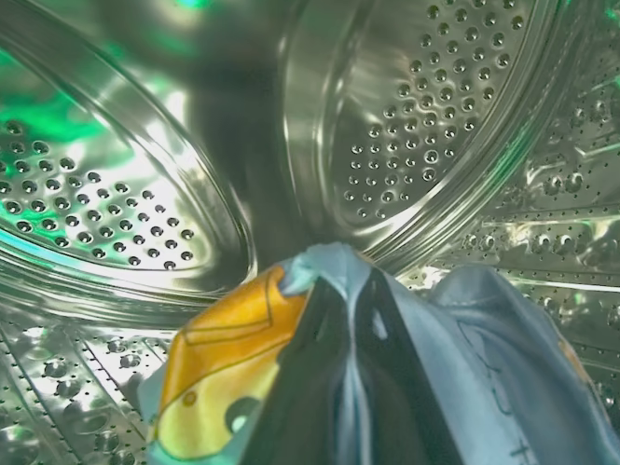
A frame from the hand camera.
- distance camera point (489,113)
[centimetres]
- 33.5 cm
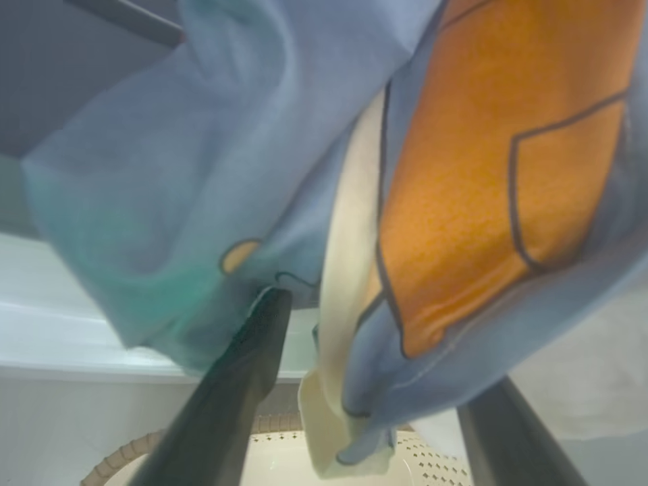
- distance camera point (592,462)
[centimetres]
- 33.4 cm
